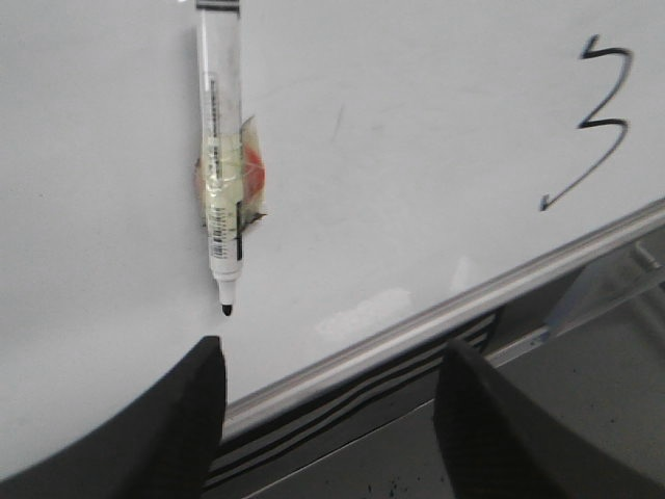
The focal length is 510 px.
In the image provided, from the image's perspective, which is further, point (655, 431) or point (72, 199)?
point (655, 431)

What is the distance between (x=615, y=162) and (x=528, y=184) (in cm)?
6.0

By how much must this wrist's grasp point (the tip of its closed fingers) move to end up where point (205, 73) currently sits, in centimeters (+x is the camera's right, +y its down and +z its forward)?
(-5.1, -9.5, 8.9)

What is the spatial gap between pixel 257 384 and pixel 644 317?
115.8 cm

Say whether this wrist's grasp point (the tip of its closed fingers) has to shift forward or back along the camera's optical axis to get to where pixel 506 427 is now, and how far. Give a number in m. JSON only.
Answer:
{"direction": "back", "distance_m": 0.037}

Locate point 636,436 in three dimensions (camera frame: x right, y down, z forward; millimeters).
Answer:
(605, 413, 1031)

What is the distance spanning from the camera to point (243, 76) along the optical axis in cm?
21.4

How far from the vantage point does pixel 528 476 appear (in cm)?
6.9

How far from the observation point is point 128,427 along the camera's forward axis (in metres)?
0.076

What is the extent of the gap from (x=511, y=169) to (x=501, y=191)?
1.3 cm

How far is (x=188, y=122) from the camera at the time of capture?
0.214 m

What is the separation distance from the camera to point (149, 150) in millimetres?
213

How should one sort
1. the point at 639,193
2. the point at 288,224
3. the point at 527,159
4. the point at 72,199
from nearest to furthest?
the point at 72,199 < the point at 288,224 < the point at 527,159 < the point at 639,193

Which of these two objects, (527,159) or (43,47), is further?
(527,159)

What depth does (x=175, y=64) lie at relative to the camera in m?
0.203

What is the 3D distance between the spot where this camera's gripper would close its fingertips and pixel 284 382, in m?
0.180

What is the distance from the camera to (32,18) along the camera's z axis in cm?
18.2

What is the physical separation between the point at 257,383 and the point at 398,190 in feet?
0.422

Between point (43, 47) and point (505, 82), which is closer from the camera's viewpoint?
point (43, 47)

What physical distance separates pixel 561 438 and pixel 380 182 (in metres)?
0.187

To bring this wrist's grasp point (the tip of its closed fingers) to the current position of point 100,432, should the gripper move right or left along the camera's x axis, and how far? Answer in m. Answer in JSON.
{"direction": "left", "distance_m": 0.033}

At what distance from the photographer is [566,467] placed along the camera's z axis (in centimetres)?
6.9

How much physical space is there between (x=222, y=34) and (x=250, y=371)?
0.555 feet

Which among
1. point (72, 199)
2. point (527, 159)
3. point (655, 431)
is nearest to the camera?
point (72, 199)

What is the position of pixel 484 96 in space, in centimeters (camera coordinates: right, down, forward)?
(7.5, -6.6, 25.6)

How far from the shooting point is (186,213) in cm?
22.9

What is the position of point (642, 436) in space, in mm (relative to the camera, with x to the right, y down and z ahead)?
(617, 413, 1030)
